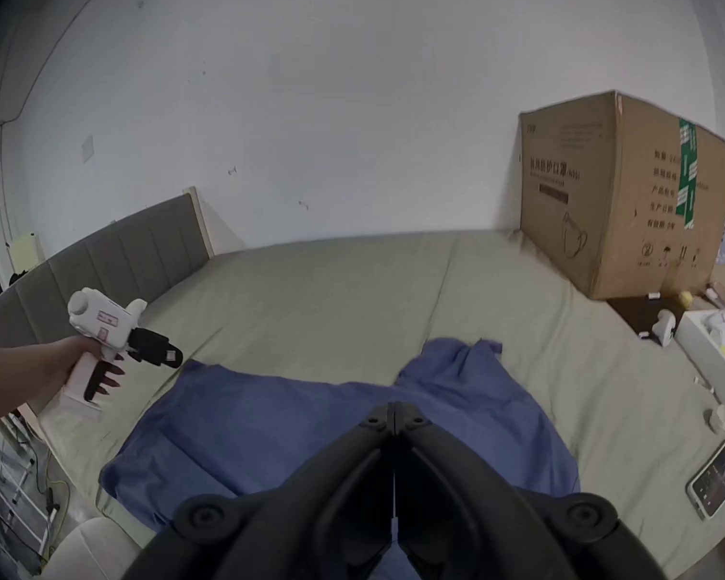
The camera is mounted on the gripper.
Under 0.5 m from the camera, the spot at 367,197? No
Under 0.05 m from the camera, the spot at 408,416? No
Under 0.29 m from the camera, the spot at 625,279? No
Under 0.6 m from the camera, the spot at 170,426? Yes
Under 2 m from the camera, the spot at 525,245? Yes
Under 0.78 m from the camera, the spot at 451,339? Yes
